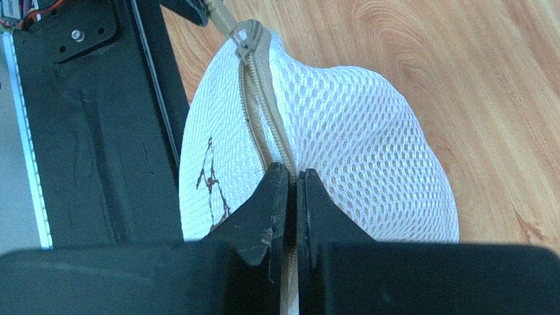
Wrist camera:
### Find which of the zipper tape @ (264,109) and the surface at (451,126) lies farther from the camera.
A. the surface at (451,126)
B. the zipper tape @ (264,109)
A

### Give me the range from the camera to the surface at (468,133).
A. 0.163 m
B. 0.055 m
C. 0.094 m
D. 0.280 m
D

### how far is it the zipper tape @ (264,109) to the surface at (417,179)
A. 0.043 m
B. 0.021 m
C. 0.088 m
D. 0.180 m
C

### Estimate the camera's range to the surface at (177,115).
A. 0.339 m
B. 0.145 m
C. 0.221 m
A

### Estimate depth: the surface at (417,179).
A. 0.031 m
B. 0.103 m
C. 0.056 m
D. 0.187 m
D

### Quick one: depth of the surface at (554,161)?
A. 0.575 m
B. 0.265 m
B

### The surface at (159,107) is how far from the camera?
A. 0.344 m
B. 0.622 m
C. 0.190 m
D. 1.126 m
A

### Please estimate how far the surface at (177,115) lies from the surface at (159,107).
0.019 m.

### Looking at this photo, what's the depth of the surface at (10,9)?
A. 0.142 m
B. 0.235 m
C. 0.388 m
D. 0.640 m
C

